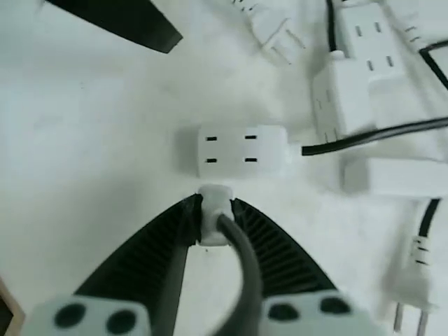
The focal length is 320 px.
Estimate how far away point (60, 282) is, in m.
0.18
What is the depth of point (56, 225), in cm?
18.9
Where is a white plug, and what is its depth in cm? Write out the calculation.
Position in the image: (232, 152)
Edges: (198, 152), (287, 150)
Span in pixels = √((287 - 198)² + (152 - 150)²) = 89 px
Physical span ≈ 5.0 cm
Distance = focal length × physical span / span in pixels = 320 × 5.0 / 89 = 18.0 cm
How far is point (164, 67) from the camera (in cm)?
21.2
